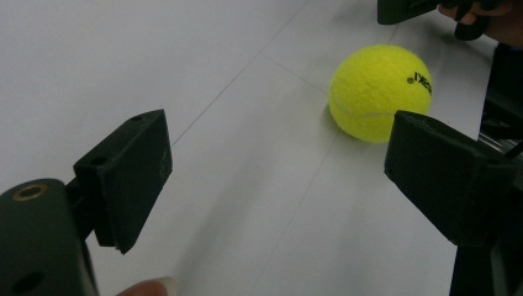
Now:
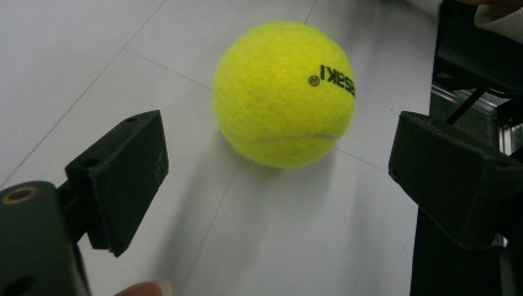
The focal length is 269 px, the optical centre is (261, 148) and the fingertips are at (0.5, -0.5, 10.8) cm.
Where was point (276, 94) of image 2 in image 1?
[386, 85]
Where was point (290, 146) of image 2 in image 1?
[387, 121]
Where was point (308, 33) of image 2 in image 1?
[407, 53]
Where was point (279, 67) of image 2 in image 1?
[389, 69]
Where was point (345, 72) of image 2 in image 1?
[428, 79]
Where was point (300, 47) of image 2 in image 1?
[402, 59]
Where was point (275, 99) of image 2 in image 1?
[385, 88]
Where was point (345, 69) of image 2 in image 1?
[428, 78]
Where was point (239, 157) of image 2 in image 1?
[337, 133]
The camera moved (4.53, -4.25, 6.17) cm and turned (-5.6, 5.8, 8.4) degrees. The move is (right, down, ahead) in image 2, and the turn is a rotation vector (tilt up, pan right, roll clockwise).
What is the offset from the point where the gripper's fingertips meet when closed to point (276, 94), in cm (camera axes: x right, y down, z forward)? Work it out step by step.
Match in image 1: (386, 85)
Lens distortion: small
With the camera's turn undone = (386, 85) rotated by (5.6, -5.8, -8.4) degrees = (345, 44)
Disparity in x = 345 - 276 = 69 px
Pixels from centre = 345 - 261 = 84 px
Depth = (focal length * move right - pixels from centre * move ahead) / disparity = (269 * 4.53 - 84 * 6.17) / 69 = (1218.57 - 518.28) / 69 = 700.29 / 69 = 10.1 cm
Right of the camera = (x - centre x) * depth / focal length = (276 - 261) * 10.1 / 269 = 0.6 cm
Down from the camera = (y - centre y) * depth / focal length = (94 - 148) * 10.1 / 269 = -2.0 cm
Offset = (right, down, depth) - fingertips = (0.6, -2.0, 10.1) - (0.5, -0.5, 10.8) = (0.1, -1.5, -0.7) cm
Would the fingertips close on that exact spot? maybe
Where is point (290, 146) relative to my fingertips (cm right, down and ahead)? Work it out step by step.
Match in image 1: (387, 121)
Lens distortion: small
With the camera's turn undone = (387, 121) rotated by (5.6, -5.8, -8.4) degrees = (350, 80)
Disparity in y = 80 - 146 = -66 px
Pixels from centre = 80 - 148 = -68 px
Depth = (focal length * move down - pixels from centre * move ahead) / disparity = (269 * (-4.25) - (-68) * 6.17) / (-66) = (-1143.25 - (-419.56)) / (-66) = -723.69 / (-66) = 11.0 cm
Right of the camera = (x - centre x) * depth / focal length = (290 - 261) * 11.0 / 269 = 1.2 cm
Down from the camera = (y - centre y) * depth / focal length = (146 - 148) * 11.0 / 269 = -0.1 cm
Offset = (right, down, depth) - fingertips = (1.2, -0.1, 11.0) - (0.5, -0.5, 10.8) = (0.7, 0.4, 0.2) cm
Would the fingertips close on that exact spot? yes
